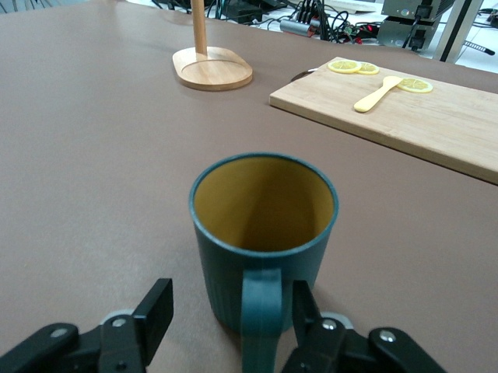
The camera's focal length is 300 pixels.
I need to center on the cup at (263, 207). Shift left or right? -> Right, I think.
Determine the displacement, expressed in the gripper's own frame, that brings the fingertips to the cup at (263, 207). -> Go 0.7 inches to the right, 1.7 inches up and 2.3 inches forward.
